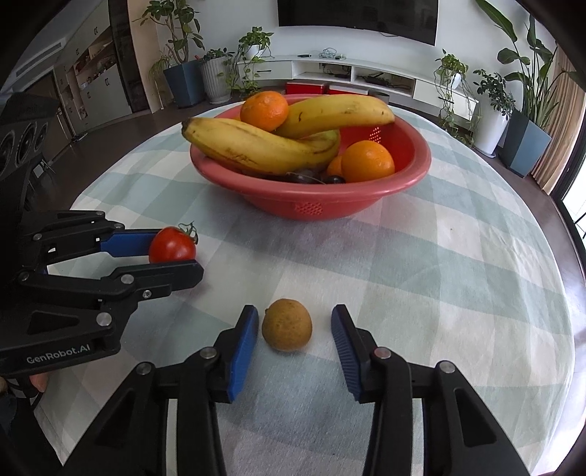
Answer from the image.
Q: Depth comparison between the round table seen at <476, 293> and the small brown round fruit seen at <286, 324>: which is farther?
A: The round table
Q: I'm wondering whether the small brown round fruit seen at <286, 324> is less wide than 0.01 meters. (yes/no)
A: No
